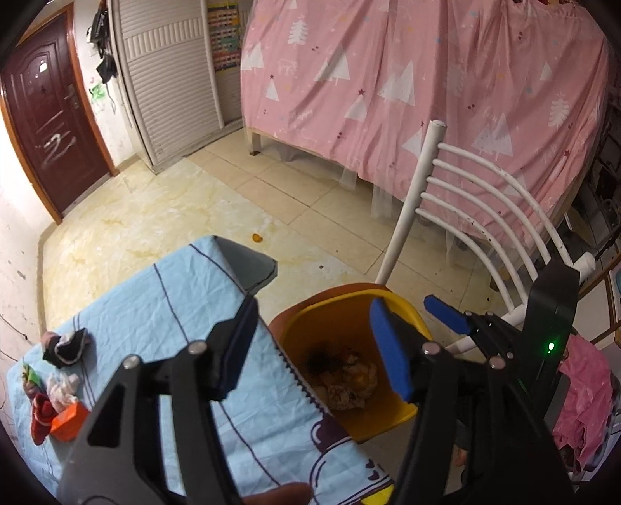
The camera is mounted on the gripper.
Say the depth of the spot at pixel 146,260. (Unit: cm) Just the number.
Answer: 114.5
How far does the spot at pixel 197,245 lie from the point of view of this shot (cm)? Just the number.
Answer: 27.3
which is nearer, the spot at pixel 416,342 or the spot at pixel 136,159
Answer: spot at pixel 416,342
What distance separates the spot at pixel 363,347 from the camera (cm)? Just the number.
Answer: 46.7
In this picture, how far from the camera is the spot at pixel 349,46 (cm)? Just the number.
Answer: 86.7
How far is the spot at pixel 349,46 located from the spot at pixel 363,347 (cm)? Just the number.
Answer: 126.4
